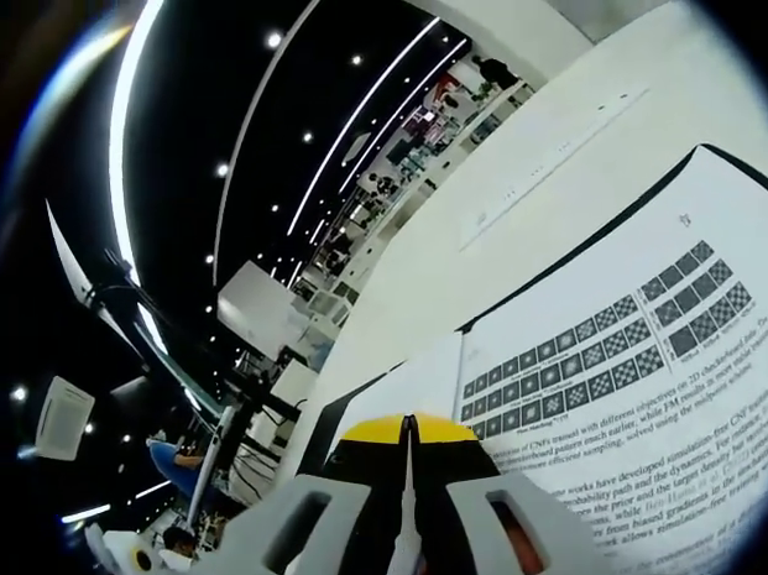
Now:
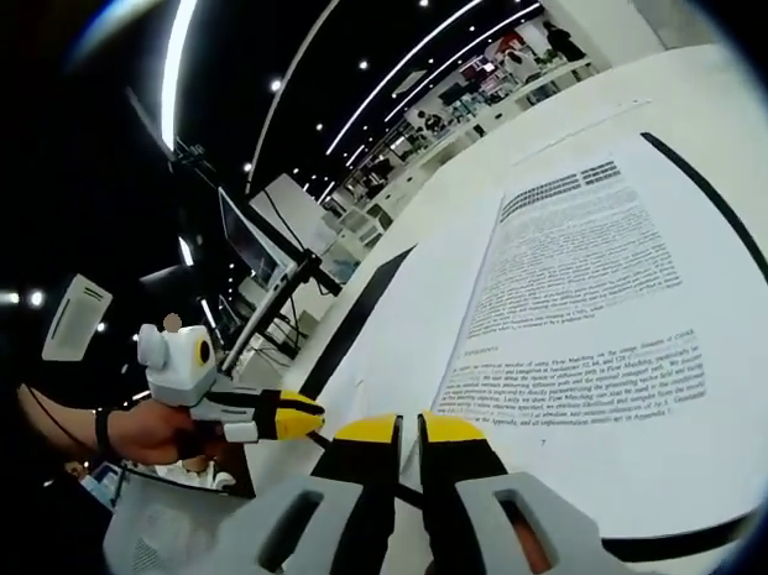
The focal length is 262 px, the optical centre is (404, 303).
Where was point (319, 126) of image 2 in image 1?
[275, 207]
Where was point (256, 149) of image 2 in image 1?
[215, 238]
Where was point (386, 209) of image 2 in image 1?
[352, 286]
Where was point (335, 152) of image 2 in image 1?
[296, 231]
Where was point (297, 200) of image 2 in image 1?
[265, 288]
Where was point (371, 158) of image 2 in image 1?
[332, 233]
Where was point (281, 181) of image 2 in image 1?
[246, 269]
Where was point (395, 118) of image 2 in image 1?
[349, 187]
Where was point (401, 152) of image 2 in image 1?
[360, 221]
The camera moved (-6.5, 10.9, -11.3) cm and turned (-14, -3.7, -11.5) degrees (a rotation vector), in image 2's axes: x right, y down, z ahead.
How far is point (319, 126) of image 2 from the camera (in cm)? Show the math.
Match in image 1: (275, 207)
Lens distortion: too large to triangulate
Estimated depth: about 398.5 cm
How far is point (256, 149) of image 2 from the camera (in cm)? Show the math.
Match in image 1: (215, 238)
Lens distortion: too large to triangulate
Estimated depth: about 293.7 cm
